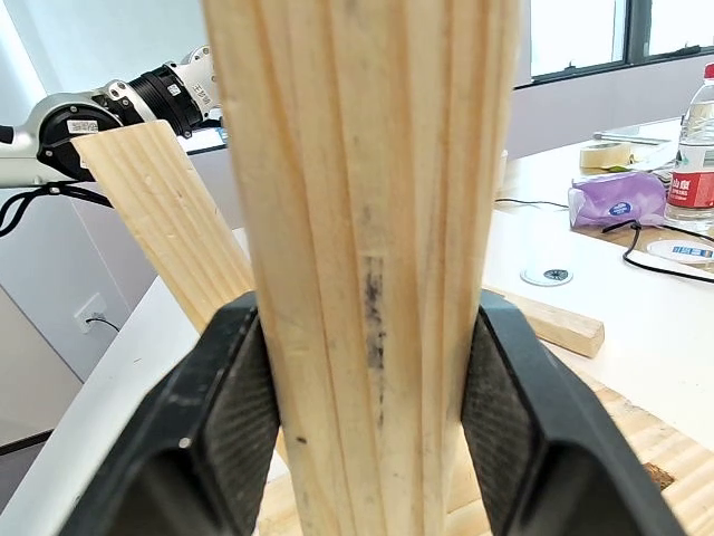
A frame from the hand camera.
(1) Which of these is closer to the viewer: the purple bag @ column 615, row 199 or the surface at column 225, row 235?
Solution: The closer one is the surface at column 225, row 235.
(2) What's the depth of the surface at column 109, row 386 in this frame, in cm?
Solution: The depth is 38.9 centimeters.
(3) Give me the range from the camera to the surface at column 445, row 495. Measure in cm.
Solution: I'd say 8.9 centimeters.
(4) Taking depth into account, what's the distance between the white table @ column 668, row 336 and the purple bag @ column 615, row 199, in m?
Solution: Estimated: 0.310 meters.
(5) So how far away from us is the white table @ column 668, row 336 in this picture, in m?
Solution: Close to 0.297 meters.
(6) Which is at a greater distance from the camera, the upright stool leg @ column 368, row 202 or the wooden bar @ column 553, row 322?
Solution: That's the wooden bar.
